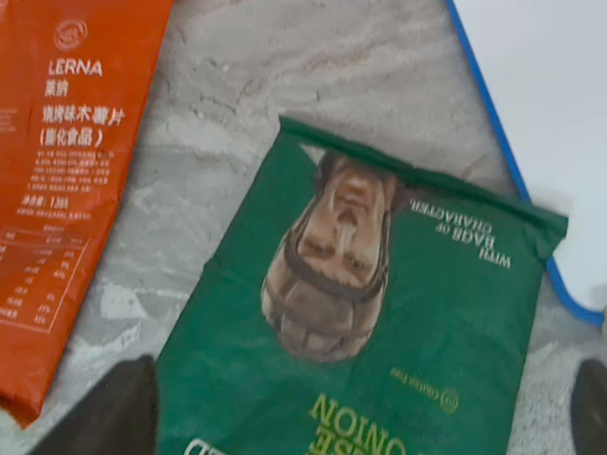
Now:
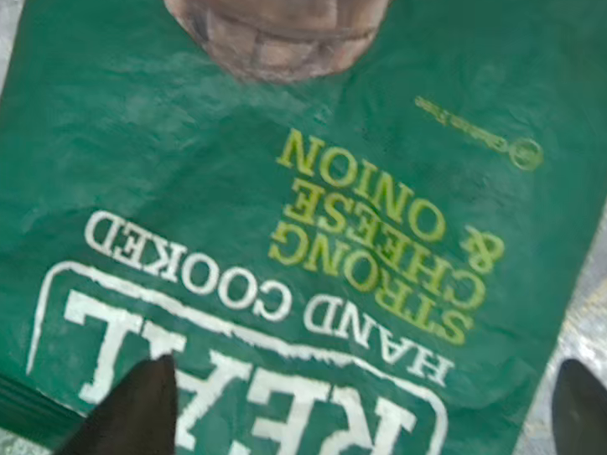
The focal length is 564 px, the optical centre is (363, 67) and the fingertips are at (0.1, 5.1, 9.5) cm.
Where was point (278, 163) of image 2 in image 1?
[309, 414]
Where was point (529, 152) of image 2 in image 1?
[451, 399]
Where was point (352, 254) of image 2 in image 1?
out of view
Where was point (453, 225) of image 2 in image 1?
out of view
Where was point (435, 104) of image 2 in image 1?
[401, 371]
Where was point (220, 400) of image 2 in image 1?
out of view
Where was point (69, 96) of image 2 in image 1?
[197, 358]
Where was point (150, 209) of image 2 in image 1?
[227, 440]
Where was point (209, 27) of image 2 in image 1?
[282, 323]
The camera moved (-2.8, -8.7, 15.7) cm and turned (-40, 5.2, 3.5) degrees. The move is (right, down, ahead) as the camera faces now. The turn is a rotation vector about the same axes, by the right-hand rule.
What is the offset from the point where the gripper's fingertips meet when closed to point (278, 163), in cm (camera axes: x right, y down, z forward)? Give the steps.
In image 1: (309, 414)
Lens distortion: small, but non-square pixels can throw off triangulation
Estimated depth ≈ 18.3 cm
Right of the camera ≈ -2.7 cm
Down from the camera ≈ 2.9 cm
Offset = (right, down, depth) − fingertips = (-2.7, 2.9, 18.3) − (0.1, 5.1, 9.5) = (-2.8, -2.2, 8.8) cm
Between the fingers? no
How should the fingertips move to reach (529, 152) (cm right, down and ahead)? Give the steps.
In image 1: (451, 399)
Lens distortion: small, but non-square pixels can throw off triangulation
Estimated depth ≈ 16.3 cm
Right of the camera ≈ 4.8 cm
Down from the camera ≈ 2.3 cm
Offset = (right, down, depth) − fingertips = (4.8, 2.3, 16.3) − (0.1, 5.1, 9.5) = (4.7, -2.8, 6.8) cm
Between the fingers? no
